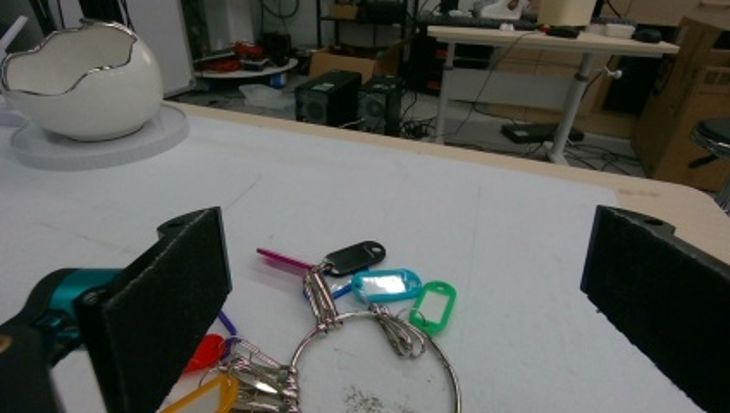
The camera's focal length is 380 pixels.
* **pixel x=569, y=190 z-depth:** 36cm.
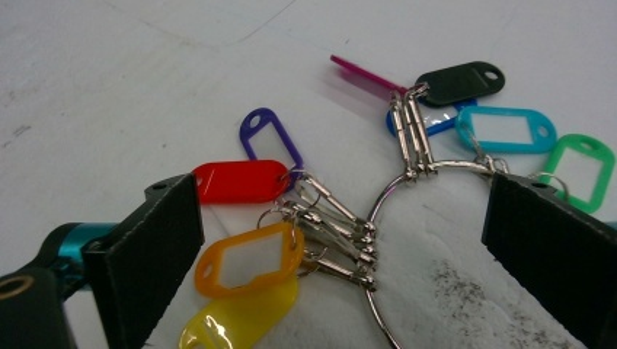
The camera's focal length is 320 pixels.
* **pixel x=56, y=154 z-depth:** 16cm.
